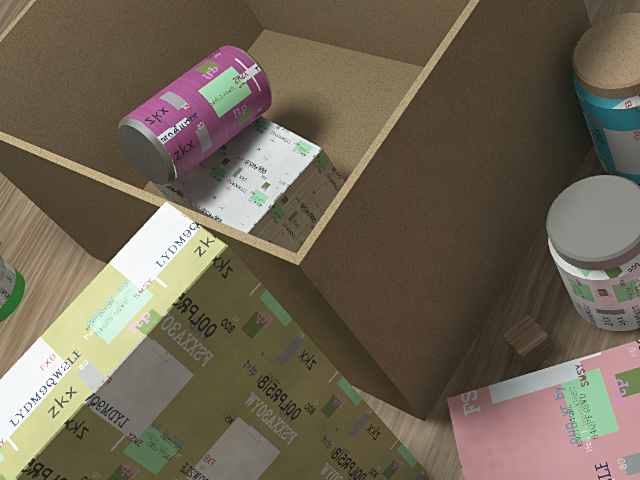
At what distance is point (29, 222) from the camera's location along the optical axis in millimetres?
1053

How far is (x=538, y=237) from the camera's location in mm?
791

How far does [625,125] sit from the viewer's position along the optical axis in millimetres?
719

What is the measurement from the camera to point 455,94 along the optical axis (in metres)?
0.65

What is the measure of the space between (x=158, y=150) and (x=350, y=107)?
217 millimetres

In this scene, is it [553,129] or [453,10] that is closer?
[553,129]

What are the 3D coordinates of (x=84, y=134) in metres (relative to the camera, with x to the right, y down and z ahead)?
(-0.214, -0.096, 0.932)

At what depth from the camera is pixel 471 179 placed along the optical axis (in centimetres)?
69.4

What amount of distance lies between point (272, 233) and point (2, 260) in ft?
0.98

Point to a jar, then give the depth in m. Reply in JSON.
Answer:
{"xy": [599, 249], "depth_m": 0.651}

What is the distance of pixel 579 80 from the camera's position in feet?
2.35

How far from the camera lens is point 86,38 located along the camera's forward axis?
0.90 metres

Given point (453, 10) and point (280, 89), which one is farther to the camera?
point (280, 89)

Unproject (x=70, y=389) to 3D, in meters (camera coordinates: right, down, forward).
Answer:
(-0.118, 0.071, 0.487)

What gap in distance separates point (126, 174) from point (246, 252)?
1.282ft

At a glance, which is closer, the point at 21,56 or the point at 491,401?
the point at 491,401

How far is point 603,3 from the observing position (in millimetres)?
895

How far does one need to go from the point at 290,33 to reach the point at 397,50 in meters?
0.14

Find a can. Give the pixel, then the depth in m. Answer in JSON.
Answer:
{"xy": [195, 115], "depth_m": 0.821}
